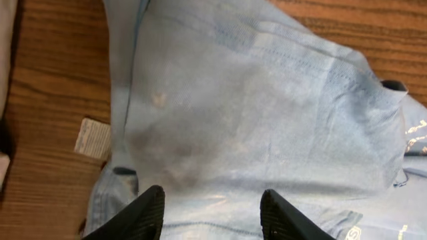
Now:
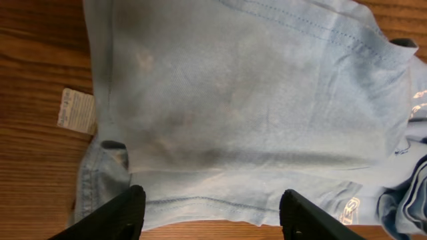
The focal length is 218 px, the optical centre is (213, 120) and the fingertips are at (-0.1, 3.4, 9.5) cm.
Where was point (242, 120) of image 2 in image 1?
[245, 151]
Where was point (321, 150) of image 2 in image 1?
[321, 180]
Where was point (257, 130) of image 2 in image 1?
[260, 160]
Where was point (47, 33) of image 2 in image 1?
[73, 70]
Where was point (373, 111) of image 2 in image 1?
[370, 145]
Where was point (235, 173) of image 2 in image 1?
[237, 200]
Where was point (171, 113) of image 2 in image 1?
[180, 144]
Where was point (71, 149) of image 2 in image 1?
[84, 173]
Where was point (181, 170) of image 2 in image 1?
[186, 196]
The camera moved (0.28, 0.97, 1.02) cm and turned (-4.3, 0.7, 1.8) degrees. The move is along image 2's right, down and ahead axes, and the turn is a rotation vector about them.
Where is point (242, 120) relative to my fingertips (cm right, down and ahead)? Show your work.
In image 1: (245, 151)
Lens distortion: small
Without the rotation = (245, 151) rotated by (4.3, -0.7, -1.8) degrees = (243, 133)
Parallax in y = 133 - 120 = 13 px
Pixels from centre = 133 - 120 = 13 px
Depth = (focal length * move down - pixels from centre * move ahead) / parallax = (218 * 0.97 - 13 * 1.02) / 13 = (211.46 - 13.26) / 13 = 198.2 / 13 = 15.2 cm
Right of the camera = (x - centre x) * depth / focal length = (242 - 213) * 15.2 / 218 = 2.0 cm
Down from the camera = (y - centre y) * depth / focal length = (120 - 120) * 15.2 / 218 = 0.0 cm
From the fingertips = (right, down, depth) - fingertips = (2.0, 0.0, 15.2) - (-0.1, 3.4, 9.5) = (2.1, -3.4, 5.7) cm
Between the fingers? no
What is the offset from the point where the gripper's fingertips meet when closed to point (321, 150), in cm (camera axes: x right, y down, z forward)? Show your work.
In image 1: (321, 180)
Lens distortion: small
Without the rotation = (321, 180) rotated by (4.3, -0.7, -1.8) degrees = (317, 159)
Parallax in y = 159 - 150 = 9 px, too small to triangulate
Depth by eye: about 16.7 cm
Right of the camera = (x - centre x) * depth / focal length = (321 - 213) * 16.7 / 218 = 8.3 cm
Down from the camera = (y - centre y) * depth / focal length = (150 - 120) * 16.7 / 218 = 2.3 cm
From the fingertips = (right, down, depth) - fingertips = (8.3, 2.3, 16.7) - (-0.1, 3.4, 9.5) = (8.4, -1.1, 7.2) cm
Between the fingers? no
